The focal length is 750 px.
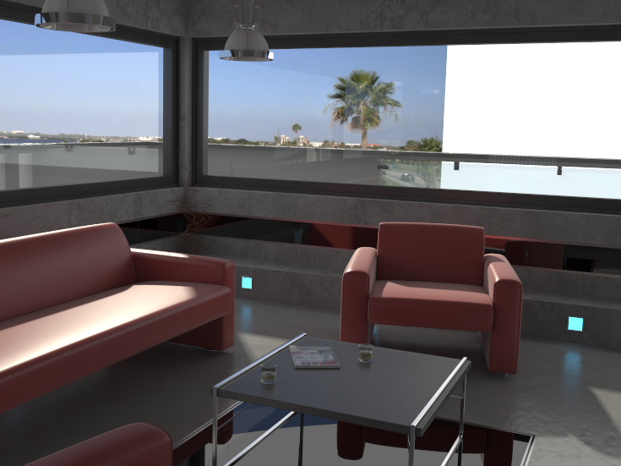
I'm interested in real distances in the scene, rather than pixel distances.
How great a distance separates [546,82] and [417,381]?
3596 millimetres

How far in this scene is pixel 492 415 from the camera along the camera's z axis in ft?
14.2

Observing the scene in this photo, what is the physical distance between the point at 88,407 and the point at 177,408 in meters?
0.51

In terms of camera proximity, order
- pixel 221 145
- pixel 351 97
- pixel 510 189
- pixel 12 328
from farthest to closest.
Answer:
pixel 221 145, pixel 351 97, pixel 510 189, pixel 12 328

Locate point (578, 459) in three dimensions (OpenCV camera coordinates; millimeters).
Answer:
(1337, 1131, 3807)

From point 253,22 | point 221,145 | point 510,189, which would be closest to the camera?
point 253,22

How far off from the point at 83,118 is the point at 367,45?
2603 millimetres

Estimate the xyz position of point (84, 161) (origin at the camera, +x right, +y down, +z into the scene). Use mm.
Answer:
(-1937, -609, 6368)

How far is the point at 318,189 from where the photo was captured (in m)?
7.14

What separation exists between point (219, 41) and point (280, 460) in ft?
15.8

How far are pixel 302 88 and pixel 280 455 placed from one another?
4218 mm

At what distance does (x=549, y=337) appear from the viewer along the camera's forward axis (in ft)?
19.5

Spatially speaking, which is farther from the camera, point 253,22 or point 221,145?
point 221,145

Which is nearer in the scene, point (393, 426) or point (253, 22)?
point (393, 426)

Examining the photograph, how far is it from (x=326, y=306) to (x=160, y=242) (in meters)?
1.79

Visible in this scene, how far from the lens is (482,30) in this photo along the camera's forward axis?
6348 millimetres

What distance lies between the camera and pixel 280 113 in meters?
7.27

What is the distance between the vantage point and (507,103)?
253 inches

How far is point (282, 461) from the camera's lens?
12.0 feet

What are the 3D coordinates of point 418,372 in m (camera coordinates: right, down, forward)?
(0.54, 0.69, 3.75)

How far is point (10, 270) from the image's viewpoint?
14.4ft

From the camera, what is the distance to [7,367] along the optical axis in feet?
11.0

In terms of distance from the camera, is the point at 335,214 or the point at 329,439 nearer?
the point at 329,439
